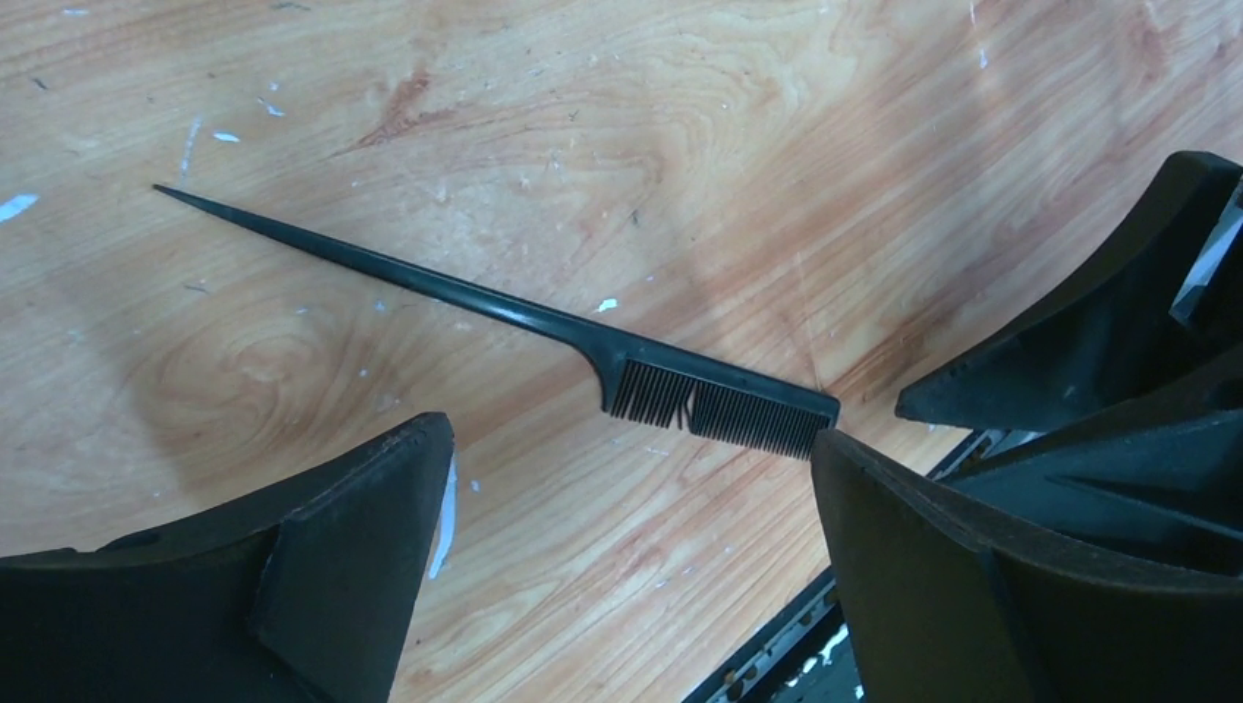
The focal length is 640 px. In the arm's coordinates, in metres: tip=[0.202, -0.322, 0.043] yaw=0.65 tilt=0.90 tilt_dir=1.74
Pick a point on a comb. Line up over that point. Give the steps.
Comb: pixel (666, 384)
Where the gripper would land: (569, 411)
Offset right in the picture ≈ 0.031 m
Offset up in the picture ≈ 0.006 m
Picture right, in the arm's axes = (cos(yaw), sin(yaw)) = (cos(0.65), sin(0.65)) = (0.796, 0.605)
Picture up, in the arm's axes = (-sin(yaw), cos(yaw)) = (-0.605, 0.796)
Move = offset right × picture right + offset up × picture up = 0.031 × (0.796, 0.605) + 0.006 × (-0.605, 0.796) = (0.021, 0.024) m
Target = tip + move = (0.202, -0.322) + (0.021, 0.024) = (0.223, -0.298) m
Length of the move = √(0.021² + 0.024²) = 0.032 m
Already lined up (within 0.02 m)? 0.032 ≥ 0.02, so no
